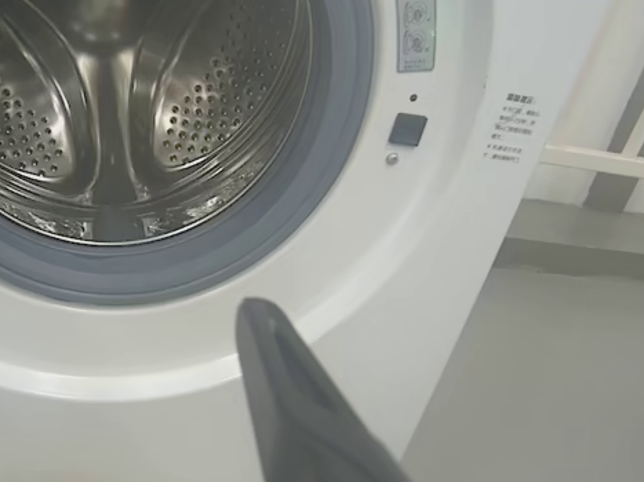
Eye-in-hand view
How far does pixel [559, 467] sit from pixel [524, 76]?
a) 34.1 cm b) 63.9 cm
b
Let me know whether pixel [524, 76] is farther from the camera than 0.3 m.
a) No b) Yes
b
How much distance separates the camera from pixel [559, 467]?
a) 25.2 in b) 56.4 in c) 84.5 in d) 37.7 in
d
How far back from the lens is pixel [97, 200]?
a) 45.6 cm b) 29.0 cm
a
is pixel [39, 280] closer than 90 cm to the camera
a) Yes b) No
a
